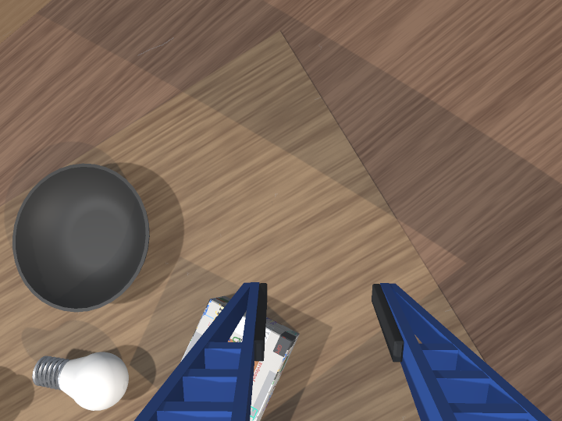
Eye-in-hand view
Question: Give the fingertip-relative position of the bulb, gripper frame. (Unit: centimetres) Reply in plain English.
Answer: 16.8 cm left, 19.6 cm down and 22.2 cm forward, relative to the hand.

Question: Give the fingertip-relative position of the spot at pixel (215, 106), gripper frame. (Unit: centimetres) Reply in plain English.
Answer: 7.1 cm left, 0.5 cm up and 34.9 cm forward, relative to the hand.

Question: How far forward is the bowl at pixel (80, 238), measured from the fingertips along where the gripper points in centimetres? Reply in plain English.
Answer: I'd say 31.4 cm.

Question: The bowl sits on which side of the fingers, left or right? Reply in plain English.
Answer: Confirmed: left.

